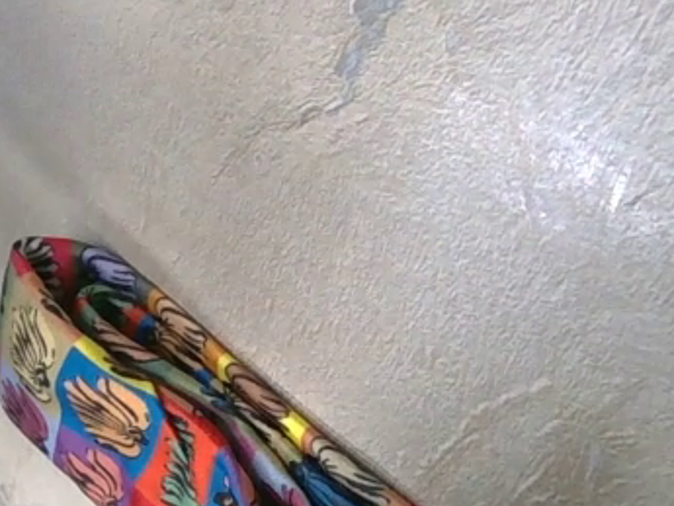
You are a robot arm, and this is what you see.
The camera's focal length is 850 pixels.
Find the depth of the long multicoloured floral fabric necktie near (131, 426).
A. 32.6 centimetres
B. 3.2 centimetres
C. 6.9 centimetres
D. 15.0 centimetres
D.
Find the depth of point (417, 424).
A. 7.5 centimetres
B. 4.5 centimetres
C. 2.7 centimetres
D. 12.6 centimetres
D.
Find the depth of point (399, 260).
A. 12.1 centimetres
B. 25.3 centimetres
A.
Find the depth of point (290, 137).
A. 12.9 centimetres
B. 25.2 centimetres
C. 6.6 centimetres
A.
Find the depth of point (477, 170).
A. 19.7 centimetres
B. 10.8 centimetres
B.
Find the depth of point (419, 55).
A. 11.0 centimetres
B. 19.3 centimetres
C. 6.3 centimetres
A.
